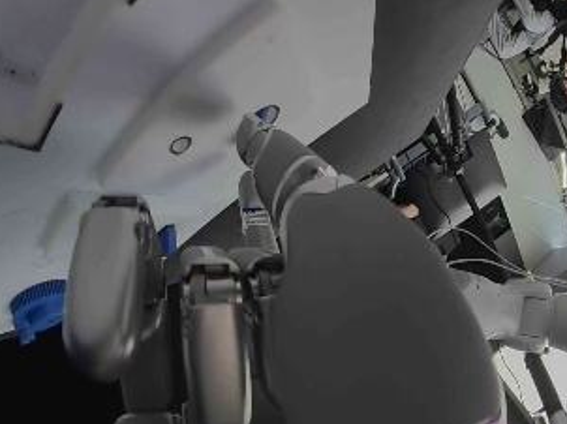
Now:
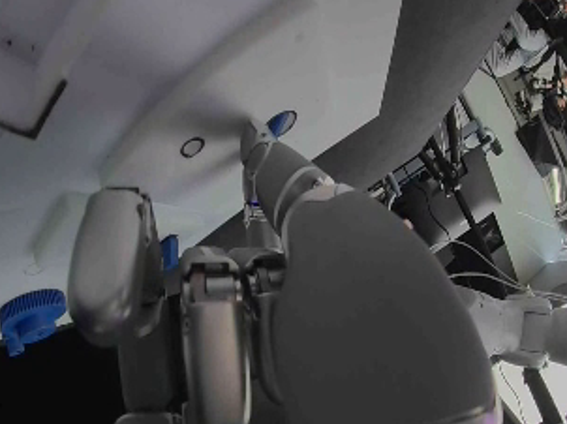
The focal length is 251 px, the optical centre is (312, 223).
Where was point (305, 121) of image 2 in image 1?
[290, 112]
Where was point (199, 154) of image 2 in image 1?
[188, 151]
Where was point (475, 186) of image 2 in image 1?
[480, 170]
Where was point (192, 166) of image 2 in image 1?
[183, 160]
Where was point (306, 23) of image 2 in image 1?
[277, 25]
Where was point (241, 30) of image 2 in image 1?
[216, 38]
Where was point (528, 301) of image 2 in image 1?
[528, 285]
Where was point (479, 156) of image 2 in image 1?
[484, 140]
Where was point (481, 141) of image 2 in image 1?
[487, 124]
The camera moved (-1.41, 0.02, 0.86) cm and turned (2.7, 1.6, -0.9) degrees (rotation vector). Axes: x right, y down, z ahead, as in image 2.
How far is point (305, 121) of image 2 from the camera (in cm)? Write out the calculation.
Match in image 1: (290, 112)
Lens distortion: too large to triangulate
Depth by eye ≈ 15.6 cm
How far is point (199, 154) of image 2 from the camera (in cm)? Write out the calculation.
Match in image 1: (188, 151)
Lens distortion: too large to triangulate
Depth by eye ≈ 11.7 cm
